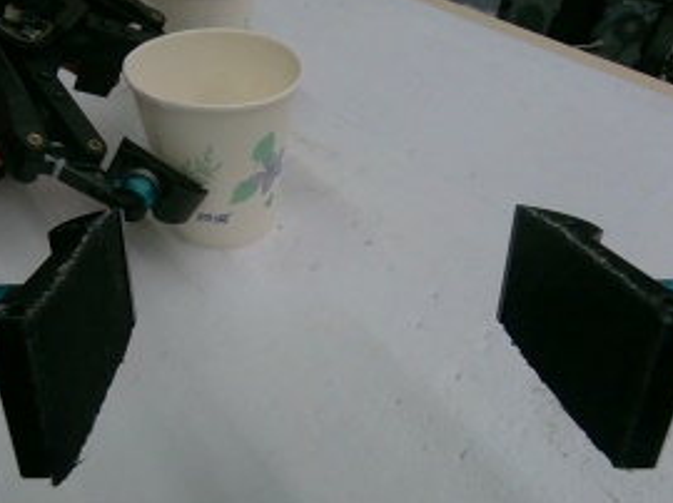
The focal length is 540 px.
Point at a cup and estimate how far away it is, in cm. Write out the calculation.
Location: (213, 78)
Endpoints: (199, 31), (268, 231)
Size in the image = √((268 - 199)² + (231 - 31)²) = 212 px
Physical size ≈ 9.6 cm
Depth = focal length · physical size / size in the image = 540 · 9.6 / 212 = 24.5 cm
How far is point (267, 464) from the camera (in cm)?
18.9
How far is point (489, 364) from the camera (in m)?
0.220
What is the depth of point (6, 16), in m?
0.213
